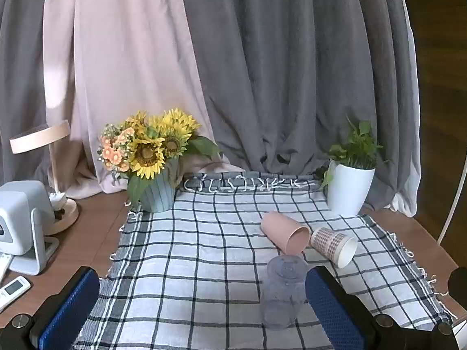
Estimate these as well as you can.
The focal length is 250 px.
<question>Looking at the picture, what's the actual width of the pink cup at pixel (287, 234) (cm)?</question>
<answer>6.8</answer>
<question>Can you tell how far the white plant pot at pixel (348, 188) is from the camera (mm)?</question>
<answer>607</answer>
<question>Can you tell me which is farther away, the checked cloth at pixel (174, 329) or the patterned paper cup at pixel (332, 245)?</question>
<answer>patterned paper cup</answer>
